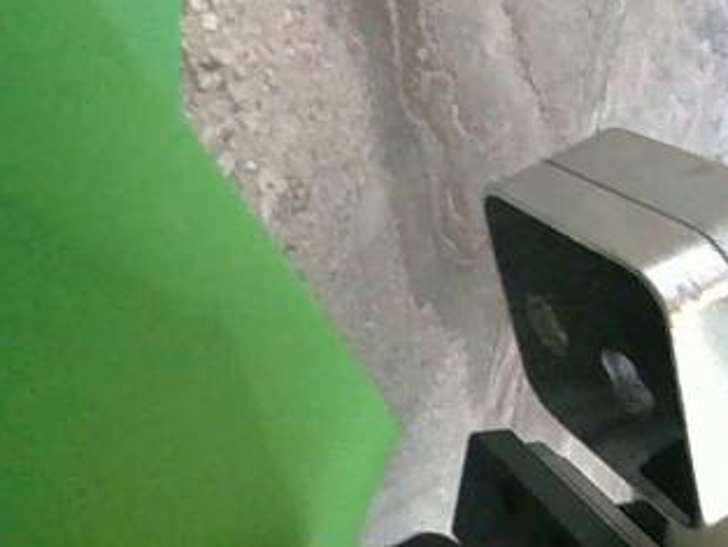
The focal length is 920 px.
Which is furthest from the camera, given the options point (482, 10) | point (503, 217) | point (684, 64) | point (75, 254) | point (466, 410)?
point (684, 64)

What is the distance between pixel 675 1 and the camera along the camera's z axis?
38.2 cm

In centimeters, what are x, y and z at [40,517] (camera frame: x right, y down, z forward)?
(-2.8, 2.1, 7.6)

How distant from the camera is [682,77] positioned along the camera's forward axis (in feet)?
1.43

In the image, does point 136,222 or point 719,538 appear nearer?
point 136,222

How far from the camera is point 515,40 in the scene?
21.7cm

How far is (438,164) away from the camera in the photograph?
188 mm

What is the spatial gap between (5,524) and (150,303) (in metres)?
0.02

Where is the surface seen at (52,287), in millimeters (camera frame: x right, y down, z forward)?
(-24, 1, 70)

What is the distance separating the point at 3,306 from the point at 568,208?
76 mm

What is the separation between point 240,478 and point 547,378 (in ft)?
0.24

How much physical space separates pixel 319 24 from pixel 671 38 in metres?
0.29

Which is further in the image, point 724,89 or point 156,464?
point 724,89

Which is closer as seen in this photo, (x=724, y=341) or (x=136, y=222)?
(x=136, y=222)

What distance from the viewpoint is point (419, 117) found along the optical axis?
17.5 cm

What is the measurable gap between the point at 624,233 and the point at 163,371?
61 mm

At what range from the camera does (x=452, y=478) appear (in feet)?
0.78

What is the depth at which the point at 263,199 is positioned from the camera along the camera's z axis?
0.13 metres

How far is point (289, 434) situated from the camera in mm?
89

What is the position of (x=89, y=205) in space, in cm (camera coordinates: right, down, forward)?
(-2.1, -0.5, 7.0)

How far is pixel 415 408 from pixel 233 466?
0.405 ft

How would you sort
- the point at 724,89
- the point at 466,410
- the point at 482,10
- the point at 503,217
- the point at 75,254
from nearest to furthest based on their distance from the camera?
the point at 75,254
the point at 503,217
the point at 482,10
the point at 466,410
the point at 724,89

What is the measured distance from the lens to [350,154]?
15.3 cm
